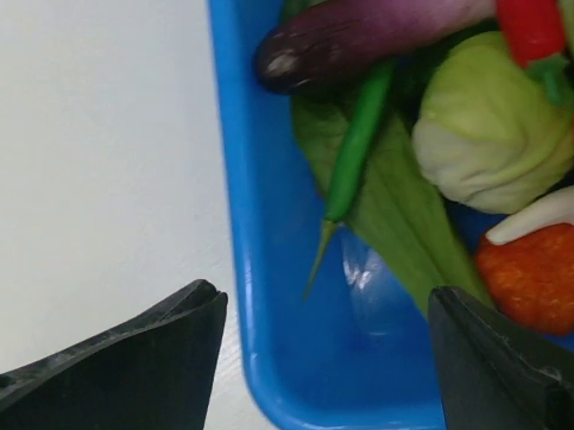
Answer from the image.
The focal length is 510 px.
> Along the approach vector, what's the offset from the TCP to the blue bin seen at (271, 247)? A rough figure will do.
Close to 9 centimeters.
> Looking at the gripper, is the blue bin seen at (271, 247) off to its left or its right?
For the blue bin seen at (271, 247), it's left.
